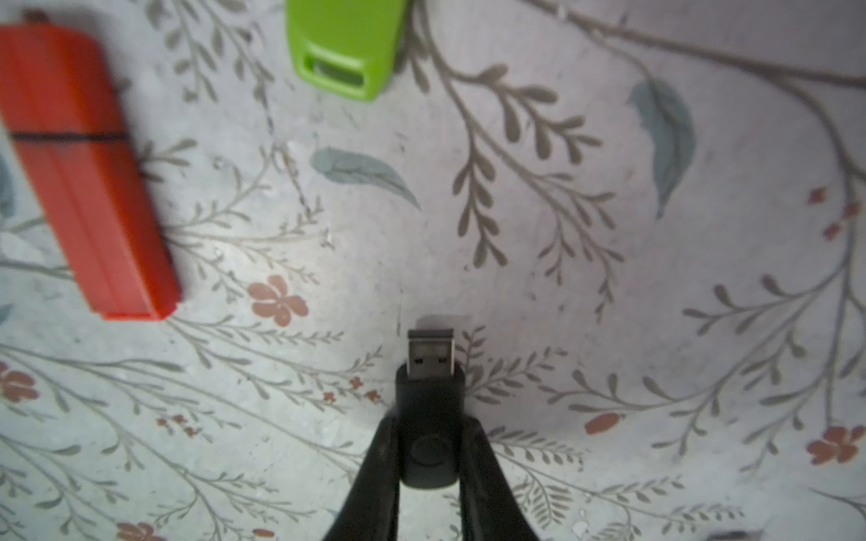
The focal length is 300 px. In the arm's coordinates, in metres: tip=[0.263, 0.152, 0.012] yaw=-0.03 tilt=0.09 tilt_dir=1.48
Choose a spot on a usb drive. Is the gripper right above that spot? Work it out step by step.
Usb drive: pixel (429, 397)
Spot straight below the gripper: (431, 437)
Error right in the image: about -0.001 m
Error up in the image: about 0.019 m
Image right, in the arm's axes = (cos(yaw), sin(yaw)) = (cos(-0.03), sin(-0.03)) = (1.000, -0.030)
Image up, in the arm's axes = (-sin(yaw), cos(yaw)) = (0.030, 1.000)
Move = error right * image right + error up * image up = -0.001 * (1.000, -0.030) + 0.019 * (0.030, 1.000) = (0.000, 0.019) m
Target = tip + move = (0.263, 0.152) + (0.000, 0.019) = (0.263, 0.171) m
Length of the move = sqrt(0.000^2 + 0.019^2) = 0.019 m
Lined up (within 0.02 m)? 0.019 < 0.02, so yes
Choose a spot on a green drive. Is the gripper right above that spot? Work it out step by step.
Green drive: pixel (346, 46)
Spot straight below the gripper: (431, 437)
Error right in the image: about -0.015 m
Error up in the image: about 0.095 m
Image right, in the arm's axes = (cos(yaw), sin(yaw)) = (cos(-0.03), sin(-0.03)) = (1.000, -0.030)
Image up, in the arm's axes = (-sin(yaw), cos(yaw)) = (0.030, 1.000)
Move = error right * image right + error up * image up = -0.015 * (1.000, -0.030) + 0.095 * (0.030, 1.000) = (-0.012, 0.095) m
Target = tip + move = (0.263, 0.152) + (-0.012, 0.095) = (0.251, 0.247) m
Length of the move = sqrt((-0.012)^2 + 0.095^2) = 0.096 m
Lined up (within 0.02 m)? 0.096 >= 0.02, so no
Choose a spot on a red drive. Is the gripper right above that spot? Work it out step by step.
Red drive: pixel (84, 172)
Spot straight below the gripper: (431, 437)
Error right in the image: about -0.067 m
Error up in the image: about 0.076 m
Image right, in the arm's axes = (cos(yaw), sin(yaw)) = (cos(-0.03), sin(-0.03)) = (1.000, -0.030)
Image up, in the arm's axes = (-sin(yaw), cos(yaw)) = (0.030, 1.000)
Move = error right * image right + error up * image up = -0.067 * (1.000, -0.030) + 0.076 * (0.030, 1.000) = (-0.065, 0.078) m
Target = tip + move = (0.263, 0.152) + (-0.065, 0.078) = (0.198, 0.230) m
Length of the move = sqrt((-0.065)^2 + 0.078^2) = 0.102 m
Lined up (within 0.02 m)? 0.102 >= 0.02, so no
